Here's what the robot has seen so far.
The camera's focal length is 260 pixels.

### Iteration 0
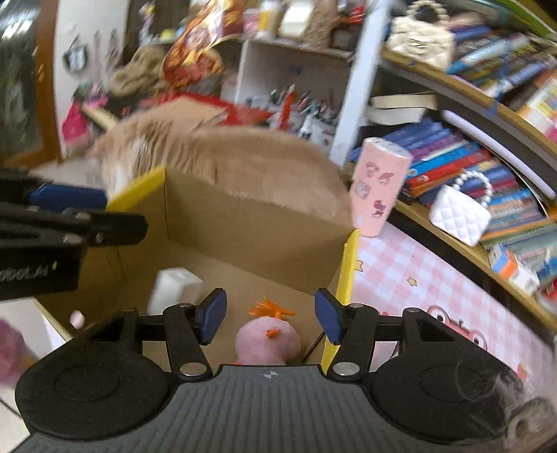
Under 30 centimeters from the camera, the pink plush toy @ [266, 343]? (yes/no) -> yes
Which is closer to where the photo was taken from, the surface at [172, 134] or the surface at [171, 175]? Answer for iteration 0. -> surface at [171, 175]
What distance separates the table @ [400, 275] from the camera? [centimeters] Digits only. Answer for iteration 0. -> 38.2

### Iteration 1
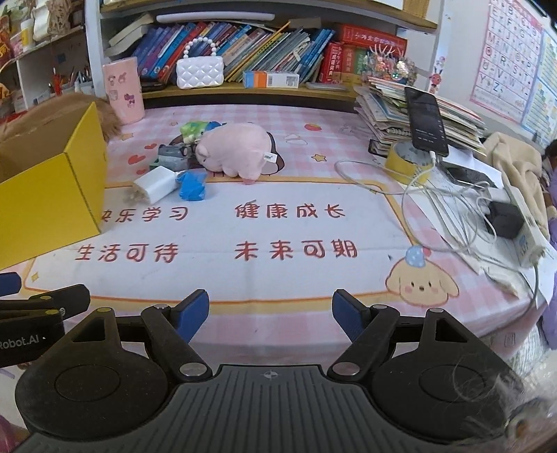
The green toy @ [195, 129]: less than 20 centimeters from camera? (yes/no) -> no
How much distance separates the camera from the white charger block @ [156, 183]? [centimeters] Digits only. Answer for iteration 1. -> 30.7
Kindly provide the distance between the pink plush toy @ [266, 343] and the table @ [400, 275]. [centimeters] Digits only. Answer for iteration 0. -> 27.8
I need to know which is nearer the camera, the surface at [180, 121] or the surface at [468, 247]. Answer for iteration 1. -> surface at [468, 247]
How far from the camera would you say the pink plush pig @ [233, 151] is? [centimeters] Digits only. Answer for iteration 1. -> 32.2
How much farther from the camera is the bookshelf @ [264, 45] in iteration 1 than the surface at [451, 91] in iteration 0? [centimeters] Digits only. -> 18.8
